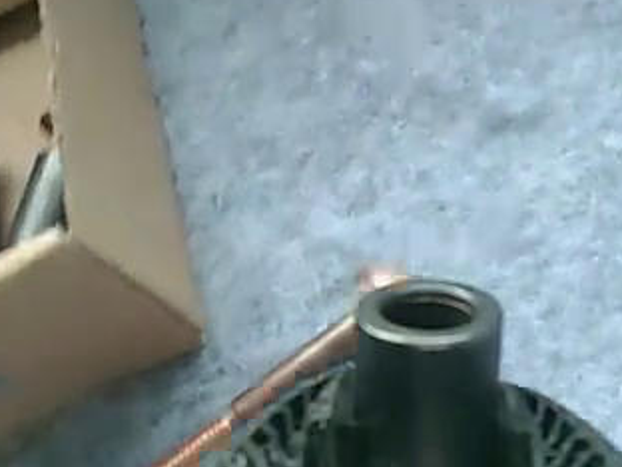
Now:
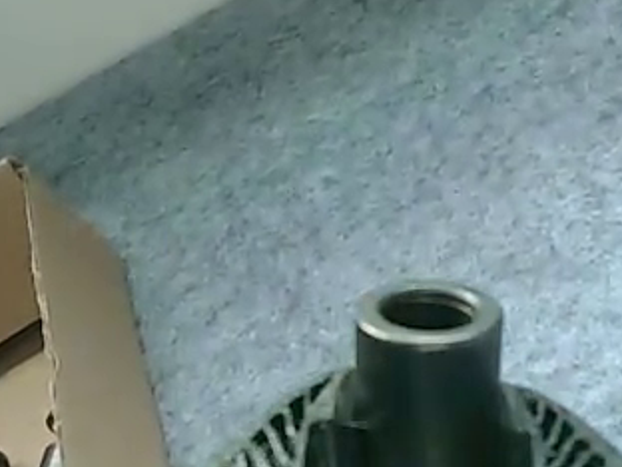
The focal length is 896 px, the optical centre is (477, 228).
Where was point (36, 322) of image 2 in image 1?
[30, 1]
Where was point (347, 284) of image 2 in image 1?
[393, 12]
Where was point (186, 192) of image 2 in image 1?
out of view
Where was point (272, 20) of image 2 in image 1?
out of view
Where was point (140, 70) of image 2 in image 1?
out of view
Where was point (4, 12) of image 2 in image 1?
out of view
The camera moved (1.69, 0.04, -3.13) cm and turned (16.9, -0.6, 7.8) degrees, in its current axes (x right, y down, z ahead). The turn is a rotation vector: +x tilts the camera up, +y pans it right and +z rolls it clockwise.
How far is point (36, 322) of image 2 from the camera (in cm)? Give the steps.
Match in image 1: (30, 1)
Lens distortion: small
Without the rotation = (30, 1) rotated by (-16.9, 0.6, -7.8) degrees = (42, 330)
Disparity in y = 330 − 322 = 8 px, too small to triangulate
Estimated depth ≈ 32.2 cm
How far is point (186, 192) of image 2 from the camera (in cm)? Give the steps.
Match in image 1: out of view, so can't triangulate
Estimated depth ≈ 34.4 cm
